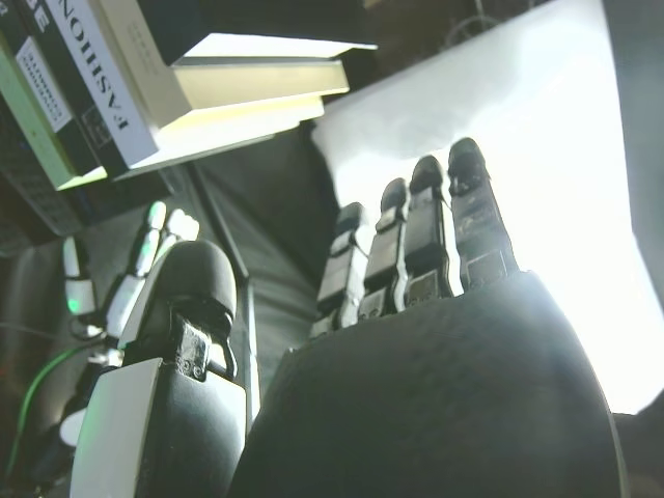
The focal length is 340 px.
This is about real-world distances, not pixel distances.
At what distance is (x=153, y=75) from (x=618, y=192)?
78.3cm

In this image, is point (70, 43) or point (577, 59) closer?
point (70, 43)

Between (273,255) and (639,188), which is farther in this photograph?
(273,255)

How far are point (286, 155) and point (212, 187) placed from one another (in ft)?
0.787

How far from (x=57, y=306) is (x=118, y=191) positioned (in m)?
0.285

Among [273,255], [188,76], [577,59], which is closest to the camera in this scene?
[188,76]

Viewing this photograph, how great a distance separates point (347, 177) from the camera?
3.003 ft

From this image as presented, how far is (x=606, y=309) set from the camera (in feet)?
2.533

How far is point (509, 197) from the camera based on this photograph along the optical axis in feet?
2.500

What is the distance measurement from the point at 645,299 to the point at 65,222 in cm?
111.5

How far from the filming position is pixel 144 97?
0.179 m

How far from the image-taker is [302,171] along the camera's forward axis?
3.364ft

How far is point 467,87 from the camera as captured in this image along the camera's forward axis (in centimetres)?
69.7

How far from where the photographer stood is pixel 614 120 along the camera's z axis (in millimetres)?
605

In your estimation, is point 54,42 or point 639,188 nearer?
point 54,42

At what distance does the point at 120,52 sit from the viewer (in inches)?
6.77

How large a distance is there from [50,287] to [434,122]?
855 millimetres

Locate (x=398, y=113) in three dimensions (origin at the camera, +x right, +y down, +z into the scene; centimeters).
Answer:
(10.0, -34.7, 78.4)

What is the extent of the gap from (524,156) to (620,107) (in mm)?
173

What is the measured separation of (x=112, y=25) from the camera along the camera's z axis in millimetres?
168

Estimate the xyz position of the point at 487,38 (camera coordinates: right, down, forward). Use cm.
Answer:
(24.8, -42.6, 63.8)

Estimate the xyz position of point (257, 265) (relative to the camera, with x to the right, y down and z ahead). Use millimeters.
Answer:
(-286, 1, 1002)

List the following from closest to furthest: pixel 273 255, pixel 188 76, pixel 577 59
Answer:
pixel 188 76, pixel 577 59, pixel 273 255
